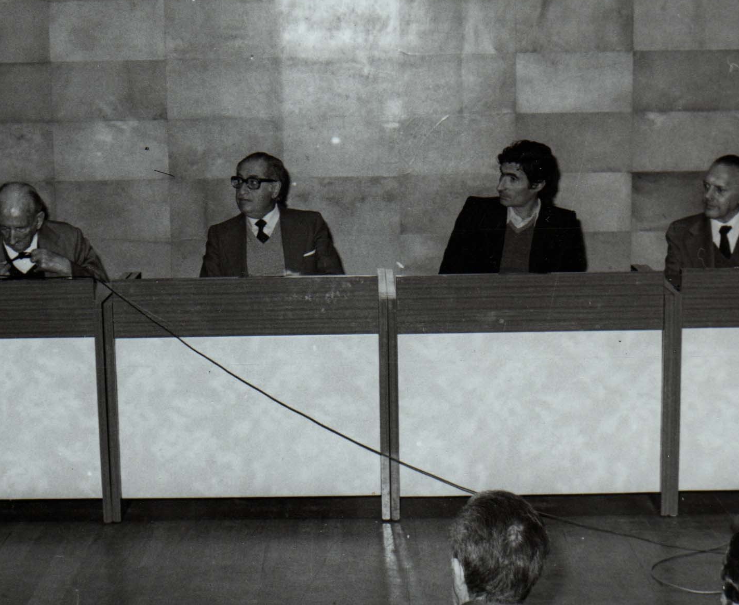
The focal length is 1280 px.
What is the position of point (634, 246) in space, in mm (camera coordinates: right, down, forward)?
(1381, -295, 6833)

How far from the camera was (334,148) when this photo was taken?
263 inches

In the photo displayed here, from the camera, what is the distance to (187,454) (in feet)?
15.1

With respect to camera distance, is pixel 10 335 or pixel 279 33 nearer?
pixel 10 335

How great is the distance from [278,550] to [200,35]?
10.5 feet

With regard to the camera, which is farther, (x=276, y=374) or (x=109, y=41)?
(x=109, y=41)

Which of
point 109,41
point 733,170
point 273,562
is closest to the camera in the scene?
point 273,562

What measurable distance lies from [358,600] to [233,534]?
2.39 ft

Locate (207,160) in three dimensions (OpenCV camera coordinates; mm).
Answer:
(-848, -744, 6674)

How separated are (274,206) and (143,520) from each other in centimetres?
144

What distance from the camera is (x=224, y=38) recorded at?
658cm

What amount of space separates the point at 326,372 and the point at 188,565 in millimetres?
866

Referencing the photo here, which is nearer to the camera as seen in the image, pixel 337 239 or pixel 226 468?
pixel 226 468

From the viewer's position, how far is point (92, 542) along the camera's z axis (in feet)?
14.4

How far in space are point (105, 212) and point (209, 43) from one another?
104 centimetres

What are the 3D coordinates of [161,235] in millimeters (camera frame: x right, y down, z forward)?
(-1103, -357, 6737)

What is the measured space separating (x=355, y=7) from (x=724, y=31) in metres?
1.87

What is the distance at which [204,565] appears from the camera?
13.7 feet

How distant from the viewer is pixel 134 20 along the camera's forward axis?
652cm

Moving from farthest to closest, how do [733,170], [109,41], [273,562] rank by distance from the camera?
[109,41] > [733,170] > [273,562]

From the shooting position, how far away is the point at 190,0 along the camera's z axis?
21.4 feet

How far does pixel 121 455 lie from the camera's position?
459cm

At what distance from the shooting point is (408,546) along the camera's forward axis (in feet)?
14.3
